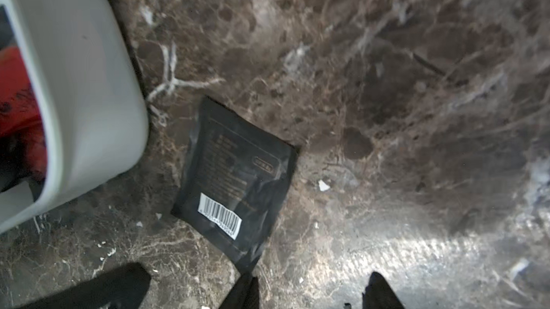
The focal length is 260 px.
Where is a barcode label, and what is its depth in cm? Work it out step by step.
Location: (212, 209)
Edge pixels: (199, 198), (238, 230)
Apparent size = √((238 − 199)² + (230 − 198)²) = 50 px
Physical size ≈ 3.5 cm
Distance from the camera = focal length × physical size / apparent size = 260 × 3.5 / 50 = 18.2 cm
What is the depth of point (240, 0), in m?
0.152
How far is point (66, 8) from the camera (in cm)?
15.6
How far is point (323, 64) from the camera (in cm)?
13.7
